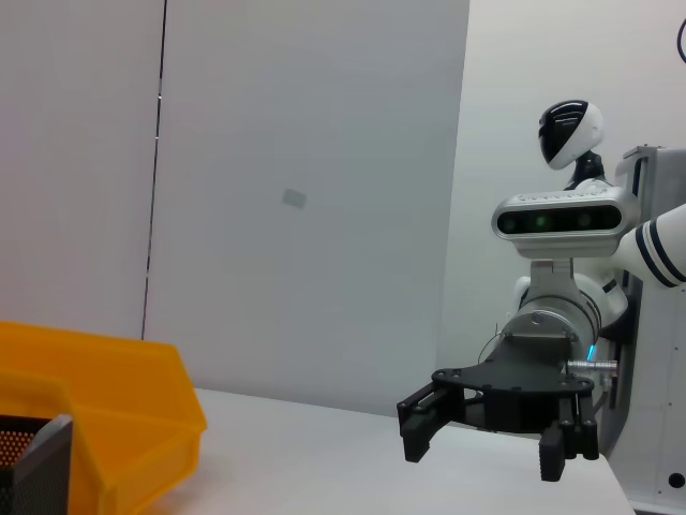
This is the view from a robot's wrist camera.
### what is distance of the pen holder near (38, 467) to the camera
roughly 319 mm

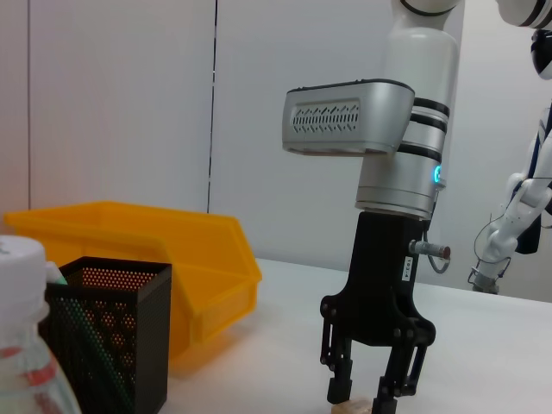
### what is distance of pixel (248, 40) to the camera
roughly 871 mm

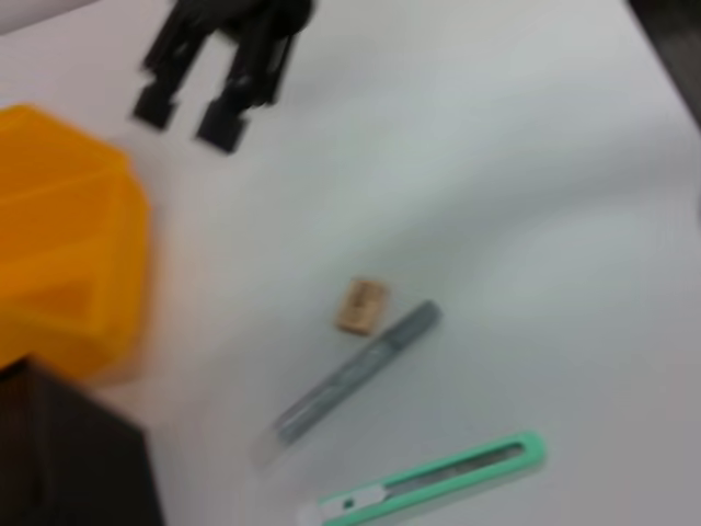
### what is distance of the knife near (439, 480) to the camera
roughly 334 mm

